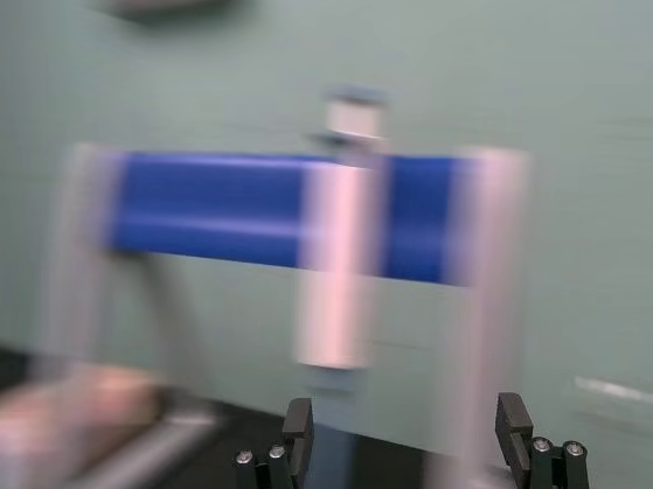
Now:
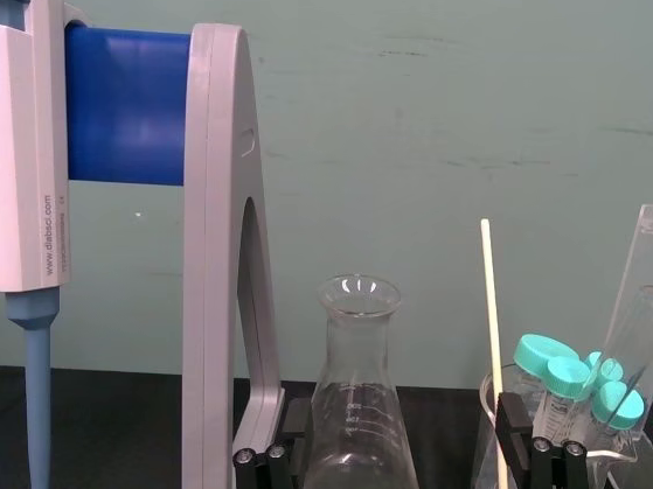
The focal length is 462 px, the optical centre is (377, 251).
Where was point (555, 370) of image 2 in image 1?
out of view
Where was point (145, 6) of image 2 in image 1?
[392, 115]
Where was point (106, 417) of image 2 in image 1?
[345, 476]
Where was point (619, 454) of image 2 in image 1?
out of view
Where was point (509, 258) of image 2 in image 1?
out of view
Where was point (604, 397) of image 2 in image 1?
out of view
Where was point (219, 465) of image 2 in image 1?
out of view
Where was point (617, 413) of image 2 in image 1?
out of view
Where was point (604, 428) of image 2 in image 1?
out of view
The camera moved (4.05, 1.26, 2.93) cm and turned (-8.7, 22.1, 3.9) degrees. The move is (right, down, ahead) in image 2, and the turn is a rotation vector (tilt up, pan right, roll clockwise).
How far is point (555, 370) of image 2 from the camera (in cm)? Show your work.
Match in image 1: out of view, so can't triangulate
Depth ≈ 23.1 cm
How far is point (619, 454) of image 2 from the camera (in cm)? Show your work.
Match in image 1: out of view, so can't triangulate
Depth ≈ 22.1 cm
